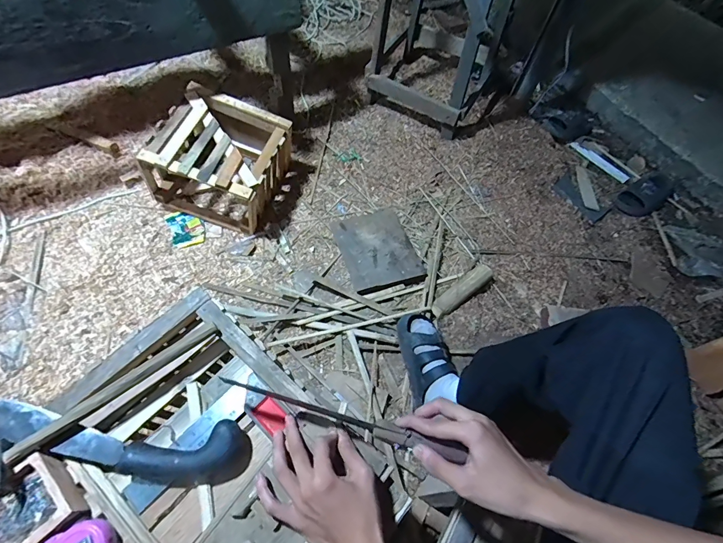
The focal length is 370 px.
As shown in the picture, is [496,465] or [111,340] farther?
[111,340]

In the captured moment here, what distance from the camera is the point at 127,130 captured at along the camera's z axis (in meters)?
1.154

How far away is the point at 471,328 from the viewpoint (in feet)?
3.283

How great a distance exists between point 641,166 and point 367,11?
1505mm

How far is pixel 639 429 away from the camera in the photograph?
443mm

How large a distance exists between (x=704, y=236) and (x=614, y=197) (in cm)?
31.5

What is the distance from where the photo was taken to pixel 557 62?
160.9 centimetres

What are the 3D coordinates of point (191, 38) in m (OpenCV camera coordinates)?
(-0.408, -0.559, 0.878)

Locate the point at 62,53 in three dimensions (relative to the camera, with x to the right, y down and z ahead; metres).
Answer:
(-0.655, -0.476, 0.799)

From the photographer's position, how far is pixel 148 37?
0.838m

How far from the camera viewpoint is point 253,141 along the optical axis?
115.1 centimetres

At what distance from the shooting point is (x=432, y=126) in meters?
1.417

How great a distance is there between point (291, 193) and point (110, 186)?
53.8cm

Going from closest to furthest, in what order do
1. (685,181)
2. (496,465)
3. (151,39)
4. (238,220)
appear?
(496,465) → (151,39) → (238,220) → (685,181)

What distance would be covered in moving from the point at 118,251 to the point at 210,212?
266 mm

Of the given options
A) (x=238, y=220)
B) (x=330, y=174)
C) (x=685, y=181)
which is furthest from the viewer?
(x=685, y=181)

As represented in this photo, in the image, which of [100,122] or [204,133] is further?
[100,122]

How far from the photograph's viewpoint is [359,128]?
1.393 metres

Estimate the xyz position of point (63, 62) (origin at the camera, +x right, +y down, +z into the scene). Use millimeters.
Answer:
(-666, -466, 817)

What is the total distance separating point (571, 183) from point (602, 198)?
0.416ft

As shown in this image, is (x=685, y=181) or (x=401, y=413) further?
(x=685, y=181)

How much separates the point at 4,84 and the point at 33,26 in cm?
16.0

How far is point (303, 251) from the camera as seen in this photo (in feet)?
3.536
